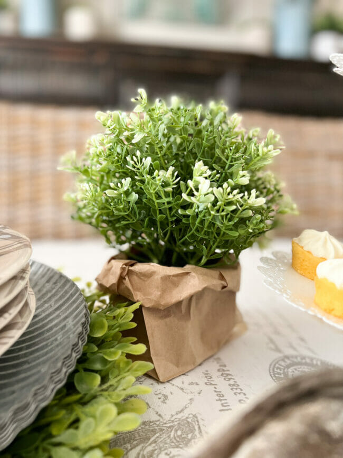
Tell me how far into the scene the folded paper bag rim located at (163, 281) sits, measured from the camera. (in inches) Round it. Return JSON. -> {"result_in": 20}
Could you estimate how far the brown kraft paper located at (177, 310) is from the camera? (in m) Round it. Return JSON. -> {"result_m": 0.51}
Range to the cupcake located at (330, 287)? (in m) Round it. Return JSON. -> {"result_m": 0.46}
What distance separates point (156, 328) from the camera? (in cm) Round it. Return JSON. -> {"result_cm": 50}
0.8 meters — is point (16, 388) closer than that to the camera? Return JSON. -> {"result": true}
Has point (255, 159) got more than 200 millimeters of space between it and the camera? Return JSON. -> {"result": true}
